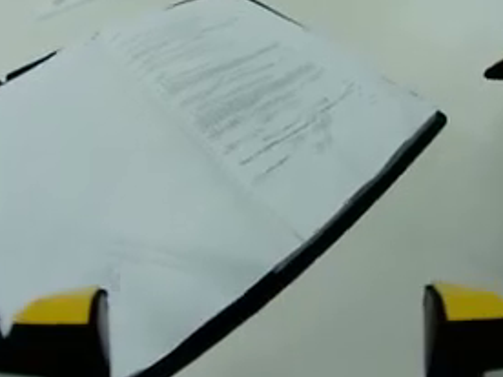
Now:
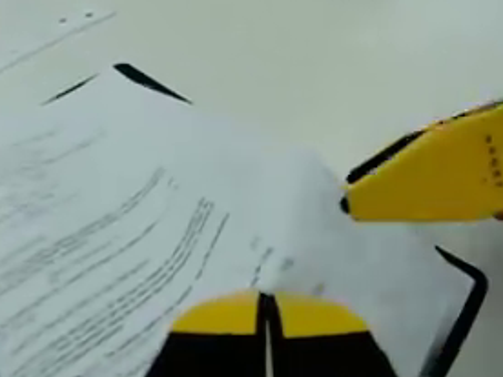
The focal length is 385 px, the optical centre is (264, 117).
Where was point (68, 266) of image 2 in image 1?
[227, 76]
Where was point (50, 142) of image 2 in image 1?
[198, 22]
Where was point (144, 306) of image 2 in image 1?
[275, 93]
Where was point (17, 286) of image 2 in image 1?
[193, 85]
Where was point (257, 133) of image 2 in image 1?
[326, 33]
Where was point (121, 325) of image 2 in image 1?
[262, 100]
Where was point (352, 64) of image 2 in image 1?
[382, 8]
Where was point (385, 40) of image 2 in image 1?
out of view
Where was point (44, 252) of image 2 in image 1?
[210, 70]
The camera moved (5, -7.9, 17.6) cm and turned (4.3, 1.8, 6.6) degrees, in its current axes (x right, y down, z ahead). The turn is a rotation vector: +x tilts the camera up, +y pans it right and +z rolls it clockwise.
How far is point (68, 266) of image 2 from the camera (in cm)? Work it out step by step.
Same point in image 1: (227, 76)
Lens distortion: too large to triangulate
Estimated depth ≈ 16.1 cm
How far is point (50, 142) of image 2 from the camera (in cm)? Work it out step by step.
Same point in image 1: (198, 22)
Lens distortion: too large to triangulate
Estimated depth ≈ 23.0 cm
